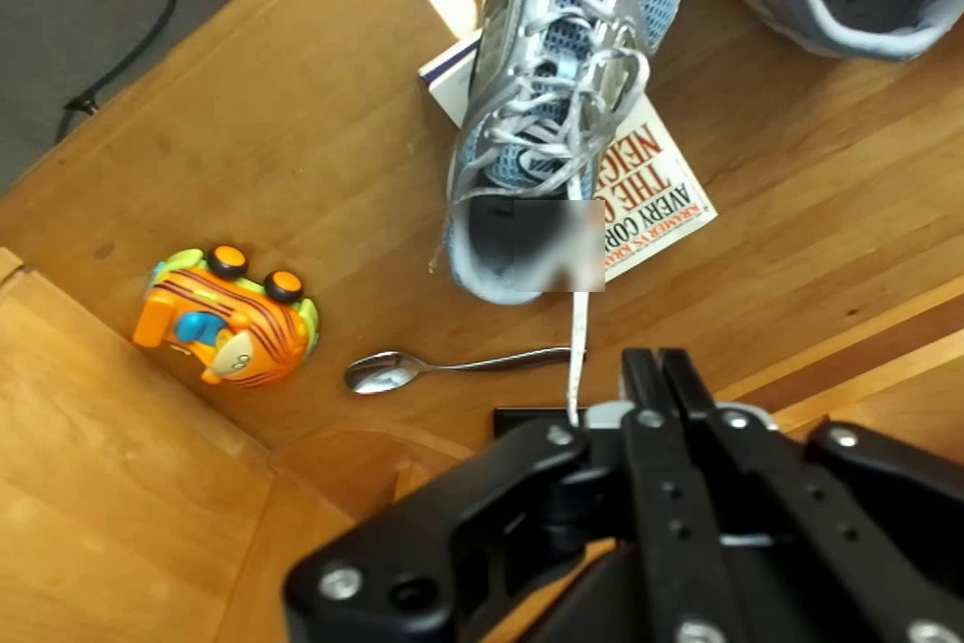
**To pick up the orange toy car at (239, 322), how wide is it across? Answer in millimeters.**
roughly 82 millimeters

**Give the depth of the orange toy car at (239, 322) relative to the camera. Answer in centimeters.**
roughly 47.1 centimeters

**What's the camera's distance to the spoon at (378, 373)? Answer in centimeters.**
roughly 55.4 centimeters

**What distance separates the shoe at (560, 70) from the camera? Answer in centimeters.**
roughly 30.4 centimeters

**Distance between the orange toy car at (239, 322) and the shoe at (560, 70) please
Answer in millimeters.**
roughly 303 millimeters

